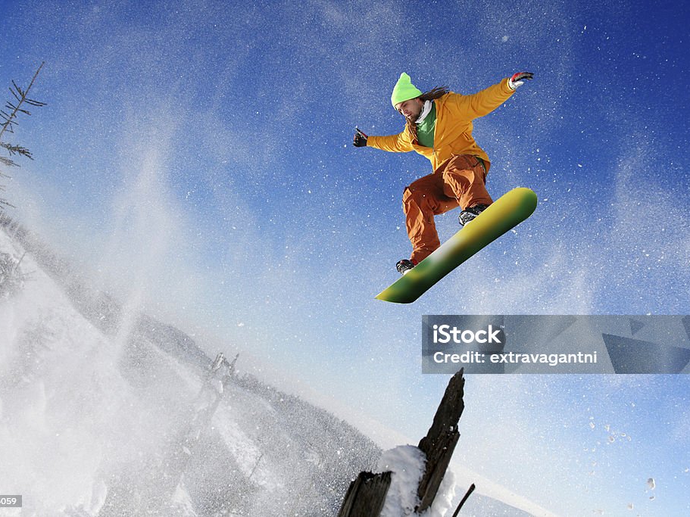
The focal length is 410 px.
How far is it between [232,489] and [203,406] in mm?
20279

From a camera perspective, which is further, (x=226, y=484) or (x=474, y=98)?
(x=226, y=484)

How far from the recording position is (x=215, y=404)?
52485mm

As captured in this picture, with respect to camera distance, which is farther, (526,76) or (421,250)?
(421,250)

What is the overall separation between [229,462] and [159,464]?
1634 cm

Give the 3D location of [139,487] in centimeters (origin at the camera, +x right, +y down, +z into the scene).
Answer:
(-2778, 3101, 5513)

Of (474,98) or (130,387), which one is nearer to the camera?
(474,98)

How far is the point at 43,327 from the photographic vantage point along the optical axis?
5254 centimetres

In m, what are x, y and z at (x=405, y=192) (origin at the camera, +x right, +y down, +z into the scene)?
(0.90, -0.98, 5.98)

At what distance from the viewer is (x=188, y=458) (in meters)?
57.4

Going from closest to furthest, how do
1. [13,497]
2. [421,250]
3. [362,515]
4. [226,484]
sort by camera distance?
[362,515] < [421,250] < [13,497] < [226,484]

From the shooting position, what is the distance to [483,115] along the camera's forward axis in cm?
551

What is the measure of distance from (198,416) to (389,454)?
206 feet

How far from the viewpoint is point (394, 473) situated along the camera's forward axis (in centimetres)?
235

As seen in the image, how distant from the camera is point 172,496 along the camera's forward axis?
186ft

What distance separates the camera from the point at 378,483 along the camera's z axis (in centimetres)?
222

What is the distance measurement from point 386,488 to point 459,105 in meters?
4.90

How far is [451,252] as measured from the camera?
514cm

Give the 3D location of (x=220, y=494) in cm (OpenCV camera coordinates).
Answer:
(-1995, 3808, 6548)

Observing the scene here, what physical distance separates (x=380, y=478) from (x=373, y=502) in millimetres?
127

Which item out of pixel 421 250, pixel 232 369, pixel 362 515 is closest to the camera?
pixel 362 515

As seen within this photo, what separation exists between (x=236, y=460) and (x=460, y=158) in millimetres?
80172

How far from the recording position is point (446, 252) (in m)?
5.14
